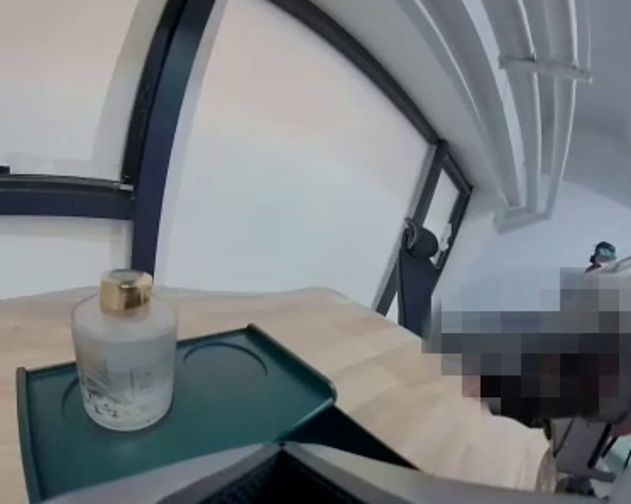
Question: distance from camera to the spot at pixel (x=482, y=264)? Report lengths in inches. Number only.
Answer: 89.1

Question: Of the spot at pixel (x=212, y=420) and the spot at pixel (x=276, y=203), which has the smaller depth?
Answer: spot at pixel (x=212, y=420)

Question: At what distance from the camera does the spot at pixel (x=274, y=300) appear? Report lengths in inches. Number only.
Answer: 24.1

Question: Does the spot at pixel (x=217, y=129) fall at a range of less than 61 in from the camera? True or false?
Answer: True.

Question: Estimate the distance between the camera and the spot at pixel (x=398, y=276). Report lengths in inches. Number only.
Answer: 40.6

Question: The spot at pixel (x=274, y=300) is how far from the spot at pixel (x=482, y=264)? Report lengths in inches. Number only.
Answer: 92.0

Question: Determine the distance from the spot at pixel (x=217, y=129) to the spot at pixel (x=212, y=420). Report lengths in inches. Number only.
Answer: 33.6

